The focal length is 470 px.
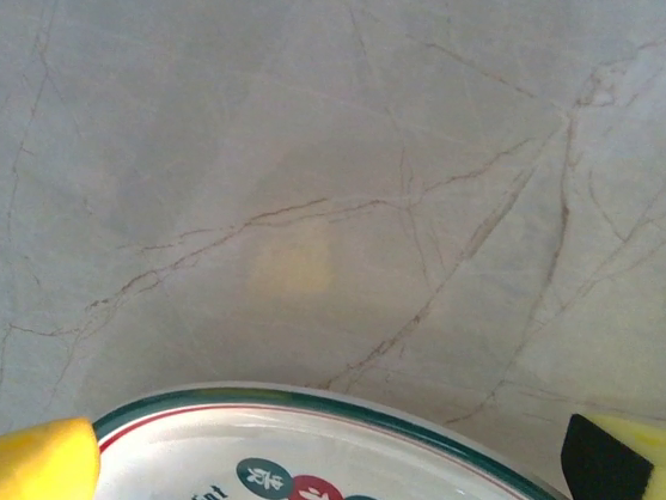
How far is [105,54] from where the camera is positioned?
0.10m

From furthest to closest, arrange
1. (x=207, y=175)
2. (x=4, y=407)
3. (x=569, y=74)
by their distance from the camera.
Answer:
(x=4, y=407) → (x=207, y=175) → (x=569, y=74)

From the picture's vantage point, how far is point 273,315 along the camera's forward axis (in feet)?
0.37

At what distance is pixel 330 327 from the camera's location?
10.9 cm

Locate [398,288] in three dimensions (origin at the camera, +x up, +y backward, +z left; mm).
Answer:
(-8, -101, -14)

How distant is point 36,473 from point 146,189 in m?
0.06

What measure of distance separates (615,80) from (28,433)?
116mm

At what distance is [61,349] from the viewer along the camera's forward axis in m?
0.14

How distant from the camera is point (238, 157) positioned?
0.325ft

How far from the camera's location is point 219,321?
0.385 feet

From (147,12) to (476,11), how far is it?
6.2cm

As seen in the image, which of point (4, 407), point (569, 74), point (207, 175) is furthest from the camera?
point (4, 407)

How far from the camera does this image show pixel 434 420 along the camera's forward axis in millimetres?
111

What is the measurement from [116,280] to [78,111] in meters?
0.04

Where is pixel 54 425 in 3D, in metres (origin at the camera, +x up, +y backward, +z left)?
(-0.032, -0.083, 0.051)

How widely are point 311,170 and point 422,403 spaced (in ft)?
0.20

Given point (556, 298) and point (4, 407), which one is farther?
point (4, 407)

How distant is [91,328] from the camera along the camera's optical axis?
0.13 metres

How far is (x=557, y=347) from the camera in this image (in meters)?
0.10

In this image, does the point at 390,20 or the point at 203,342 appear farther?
the point at 203,342

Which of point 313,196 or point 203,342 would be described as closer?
point 313,196

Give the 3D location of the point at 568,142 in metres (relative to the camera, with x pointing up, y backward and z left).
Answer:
(0.018, -0.082, -0.041)
